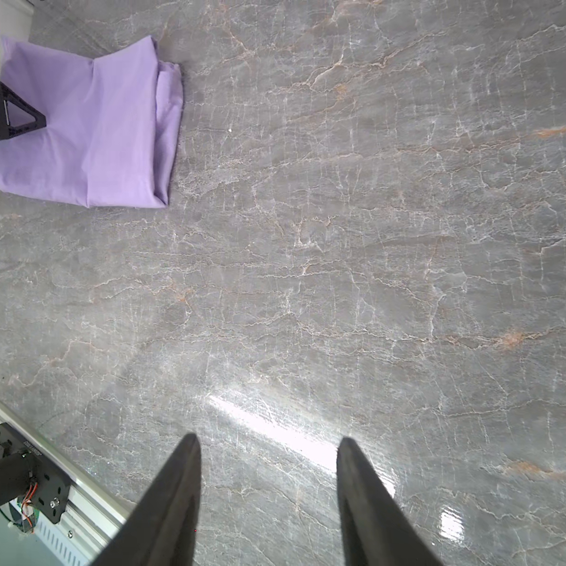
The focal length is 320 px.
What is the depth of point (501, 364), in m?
0.277
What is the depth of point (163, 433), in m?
0.431
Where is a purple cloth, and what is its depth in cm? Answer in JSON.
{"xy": [98, 160], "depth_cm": 49.4}
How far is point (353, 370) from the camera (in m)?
0.328
